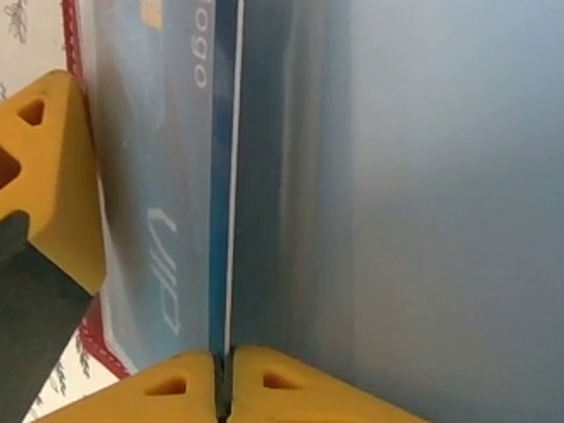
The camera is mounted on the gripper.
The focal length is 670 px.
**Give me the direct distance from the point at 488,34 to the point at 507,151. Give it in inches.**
0.5

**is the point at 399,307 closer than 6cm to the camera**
Nope

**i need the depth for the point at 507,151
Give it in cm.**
7.3

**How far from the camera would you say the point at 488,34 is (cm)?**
7.1

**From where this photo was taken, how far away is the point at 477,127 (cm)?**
7.5

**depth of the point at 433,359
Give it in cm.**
9.1

